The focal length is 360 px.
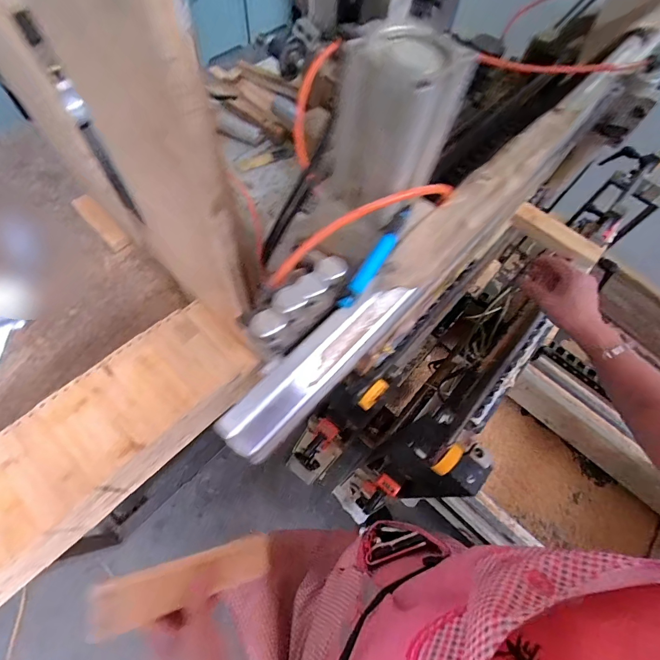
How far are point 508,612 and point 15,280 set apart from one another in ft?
3.54

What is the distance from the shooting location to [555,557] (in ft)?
0.77

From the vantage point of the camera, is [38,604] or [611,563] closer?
[611,563]

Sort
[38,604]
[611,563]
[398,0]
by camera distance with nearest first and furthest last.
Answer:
[611,563], [398,0], [38,604]

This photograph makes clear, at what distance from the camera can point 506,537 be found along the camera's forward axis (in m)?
1.02

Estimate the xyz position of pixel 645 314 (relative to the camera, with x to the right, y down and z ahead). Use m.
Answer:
(1.346, -0.064, 1.513)

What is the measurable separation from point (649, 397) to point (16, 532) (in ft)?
5.52

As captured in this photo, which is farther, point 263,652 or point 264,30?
point 264,30

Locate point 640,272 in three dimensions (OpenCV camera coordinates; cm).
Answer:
(119.1, -21.9, 136.4)

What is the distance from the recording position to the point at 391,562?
1.463ft

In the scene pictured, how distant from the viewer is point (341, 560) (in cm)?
51.4

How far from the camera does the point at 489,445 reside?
138.8cm

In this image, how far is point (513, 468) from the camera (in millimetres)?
1380

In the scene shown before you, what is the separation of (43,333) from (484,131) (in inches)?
39.77

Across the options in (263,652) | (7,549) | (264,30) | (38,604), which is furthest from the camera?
(264,30)

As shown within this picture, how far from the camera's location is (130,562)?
120.0 centimetres

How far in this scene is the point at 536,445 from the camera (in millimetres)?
1441

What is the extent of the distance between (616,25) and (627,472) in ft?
4.56

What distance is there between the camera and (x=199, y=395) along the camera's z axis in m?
0.65

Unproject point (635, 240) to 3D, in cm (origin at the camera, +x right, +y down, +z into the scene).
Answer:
(105.8, -31.0, 123.0)

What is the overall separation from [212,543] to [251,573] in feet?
3.62

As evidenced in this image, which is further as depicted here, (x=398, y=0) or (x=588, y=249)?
(x=398, y=0)

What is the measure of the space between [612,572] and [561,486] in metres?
1.44
